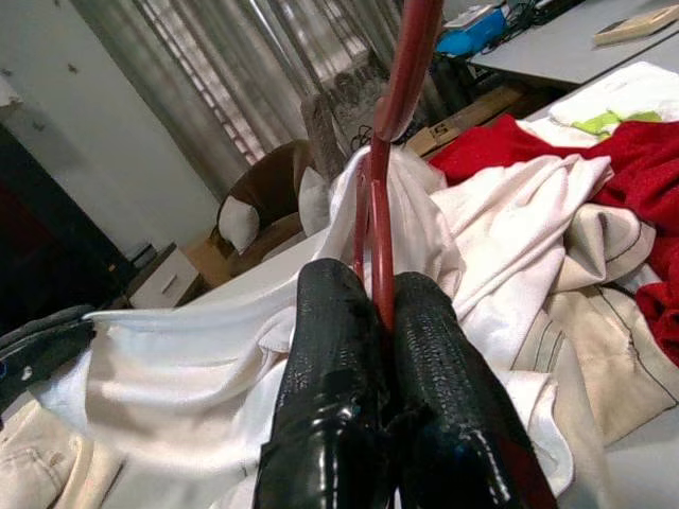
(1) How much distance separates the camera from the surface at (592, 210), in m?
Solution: 0.290 m
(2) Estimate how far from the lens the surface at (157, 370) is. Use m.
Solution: 0.303 m
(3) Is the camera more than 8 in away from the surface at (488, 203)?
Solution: yes
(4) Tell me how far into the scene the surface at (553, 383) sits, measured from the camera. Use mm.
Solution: 224 mm
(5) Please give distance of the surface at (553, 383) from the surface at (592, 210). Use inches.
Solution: 5.2 in
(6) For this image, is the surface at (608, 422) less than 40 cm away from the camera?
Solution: yes
